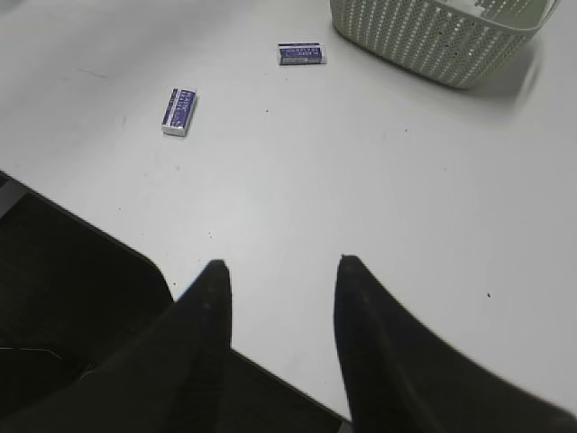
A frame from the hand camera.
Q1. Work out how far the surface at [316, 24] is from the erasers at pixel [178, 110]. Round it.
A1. 19 centimetres

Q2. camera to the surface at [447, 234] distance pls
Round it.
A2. 36 centimetres

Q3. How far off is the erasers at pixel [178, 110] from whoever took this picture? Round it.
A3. 38 centimetres

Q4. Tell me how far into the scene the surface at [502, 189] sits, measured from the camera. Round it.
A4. 39 centimetres

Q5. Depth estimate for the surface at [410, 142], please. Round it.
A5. 41 centimetres

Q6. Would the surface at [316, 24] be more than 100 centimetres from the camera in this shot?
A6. no

